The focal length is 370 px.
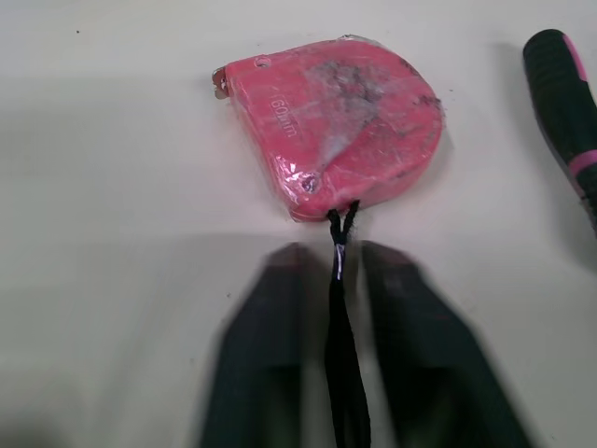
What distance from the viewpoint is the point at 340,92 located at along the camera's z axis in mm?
106

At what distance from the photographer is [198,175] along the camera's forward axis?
0.108 metres

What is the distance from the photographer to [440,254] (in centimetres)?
10.1

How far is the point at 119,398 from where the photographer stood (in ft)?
0.273

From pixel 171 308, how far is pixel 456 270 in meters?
0.076

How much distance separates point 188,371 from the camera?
0.086 meters

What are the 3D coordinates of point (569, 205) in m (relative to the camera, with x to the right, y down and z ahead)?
(0.084, -0.006, 0.111)

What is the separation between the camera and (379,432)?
0.078m

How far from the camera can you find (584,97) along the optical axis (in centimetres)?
11.6

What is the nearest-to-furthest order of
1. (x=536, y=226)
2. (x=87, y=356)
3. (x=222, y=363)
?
(x=222, y=363)
(x=87, y=356)
(x=536, y=226)

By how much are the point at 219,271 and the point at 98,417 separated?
0.042m

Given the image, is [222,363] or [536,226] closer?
[222,363]

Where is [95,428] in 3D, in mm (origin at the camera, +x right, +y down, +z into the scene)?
(-45, 45, 80)

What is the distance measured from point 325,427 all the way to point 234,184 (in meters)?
0.067

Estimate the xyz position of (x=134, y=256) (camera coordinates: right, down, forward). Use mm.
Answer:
(-44, 8, 98)

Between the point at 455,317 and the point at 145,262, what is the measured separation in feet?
0.252

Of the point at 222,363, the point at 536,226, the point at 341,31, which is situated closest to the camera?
the point at 222,363

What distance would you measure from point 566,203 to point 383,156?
0.062m

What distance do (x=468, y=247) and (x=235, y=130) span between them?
77 mm

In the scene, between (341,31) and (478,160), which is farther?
(341,31)

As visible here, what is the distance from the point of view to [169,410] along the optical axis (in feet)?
0.270

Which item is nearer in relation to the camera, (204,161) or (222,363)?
(222,363)

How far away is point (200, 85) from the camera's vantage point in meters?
0.121
